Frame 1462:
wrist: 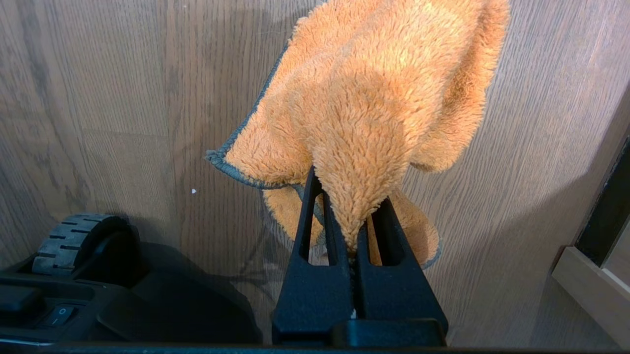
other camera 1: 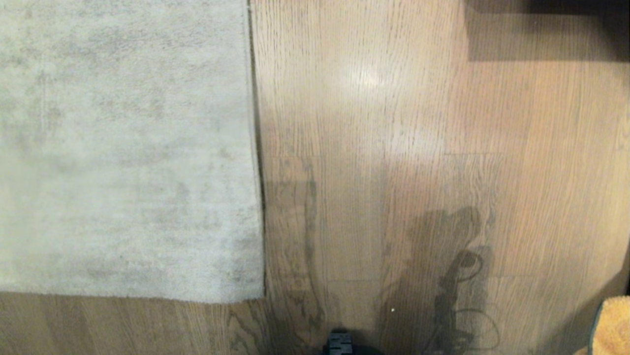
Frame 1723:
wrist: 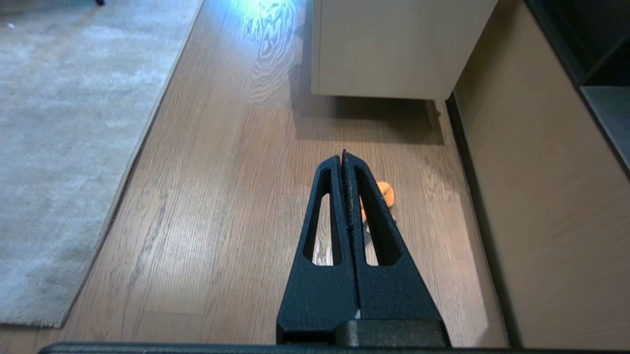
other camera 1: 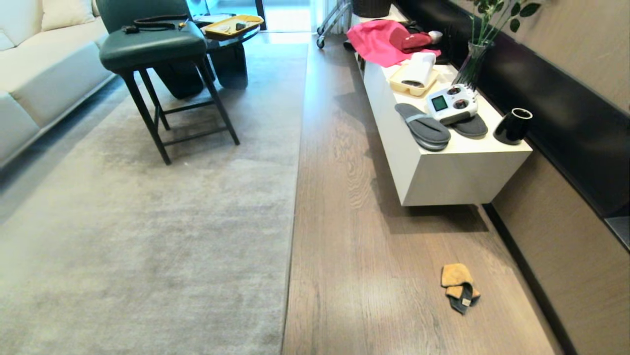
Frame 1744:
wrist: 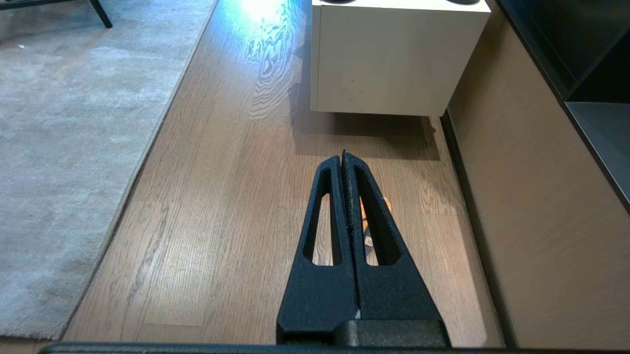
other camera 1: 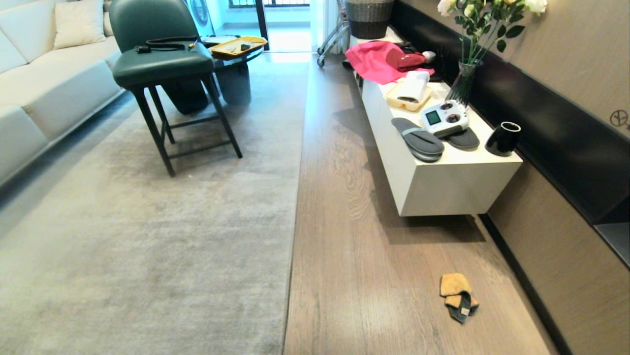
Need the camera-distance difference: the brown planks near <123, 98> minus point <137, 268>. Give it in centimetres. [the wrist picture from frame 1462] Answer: -8.7
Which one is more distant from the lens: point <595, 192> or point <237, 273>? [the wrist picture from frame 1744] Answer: point <237, 273>
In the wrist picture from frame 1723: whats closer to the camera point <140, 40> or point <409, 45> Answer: point <409, 45>
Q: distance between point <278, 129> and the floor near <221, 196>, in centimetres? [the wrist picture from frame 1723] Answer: 26.4
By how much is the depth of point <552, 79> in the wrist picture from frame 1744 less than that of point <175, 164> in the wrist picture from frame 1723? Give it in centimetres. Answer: 30.4
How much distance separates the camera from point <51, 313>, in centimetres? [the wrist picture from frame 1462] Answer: 32.1
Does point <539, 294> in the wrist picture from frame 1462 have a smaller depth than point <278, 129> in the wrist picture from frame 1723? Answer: Yes
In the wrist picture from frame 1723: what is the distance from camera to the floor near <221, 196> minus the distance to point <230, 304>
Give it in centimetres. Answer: 13.9
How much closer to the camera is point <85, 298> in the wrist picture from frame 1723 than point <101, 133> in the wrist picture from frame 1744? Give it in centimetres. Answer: 28.9
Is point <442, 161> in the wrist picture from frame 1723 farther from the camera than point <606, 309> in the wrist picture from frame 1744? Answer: Yes
